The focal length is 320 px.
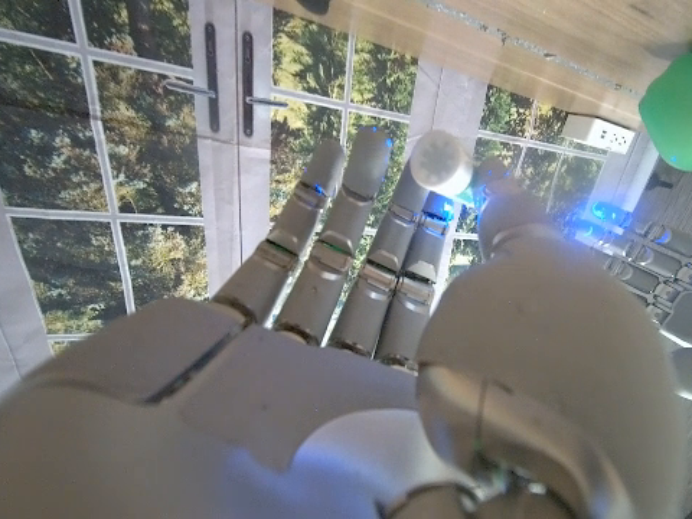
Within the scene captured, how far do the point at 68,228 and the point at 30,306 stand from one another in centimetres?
13.8

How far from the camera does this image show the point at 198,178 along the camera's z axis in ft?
1.757

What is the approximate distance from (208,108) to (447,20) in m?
0.351

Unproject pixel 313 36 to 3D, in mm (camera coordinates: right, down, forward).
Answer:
(-42, -297, 490)

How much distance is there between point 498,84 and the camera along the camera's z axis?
0.548 metres

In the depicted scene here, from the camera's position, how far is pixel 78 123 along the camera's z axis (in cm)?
48.2

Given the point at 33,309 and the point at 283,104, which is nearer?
the point at 283,104

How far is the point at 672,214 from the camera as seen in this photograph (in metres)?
1.345

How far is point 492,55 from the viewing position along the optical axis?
0.369 meters

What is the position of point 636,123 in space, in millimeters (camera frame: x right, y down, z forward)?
(534, -232, 528)

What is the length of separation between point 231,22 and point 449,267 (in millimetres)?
544

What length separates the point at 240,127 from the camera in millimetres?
517

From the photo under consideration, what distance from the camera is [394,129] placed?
1.854 ft

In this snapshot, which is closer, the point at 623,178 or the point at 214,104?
the point at 214,104

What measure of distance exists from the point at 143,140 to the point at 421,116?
0.425m

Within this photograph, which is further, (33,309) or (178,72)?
(33,309)

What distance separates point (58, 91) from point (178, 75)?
136mm

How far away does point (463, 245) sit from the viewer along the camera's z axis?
69.0cm

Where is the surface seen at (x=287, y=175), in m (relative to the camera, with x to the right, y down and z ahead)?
(-0.091, -0.128, 0.560)

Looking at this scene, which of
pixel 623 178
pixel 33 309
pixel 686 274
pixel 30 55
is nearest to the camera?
pixel 686 274

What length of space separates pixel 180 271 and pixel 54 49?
0.295 meters

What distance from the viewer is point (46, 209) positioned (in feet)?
1.693

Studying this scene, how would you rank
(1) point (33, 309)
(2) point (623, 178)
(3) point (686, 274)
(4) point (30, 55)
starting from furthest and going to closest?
1. (2) point (623, 178)
2. (1) point (33, 309)
3. (4) point (30, 55)
4. (3) point (686, 274)
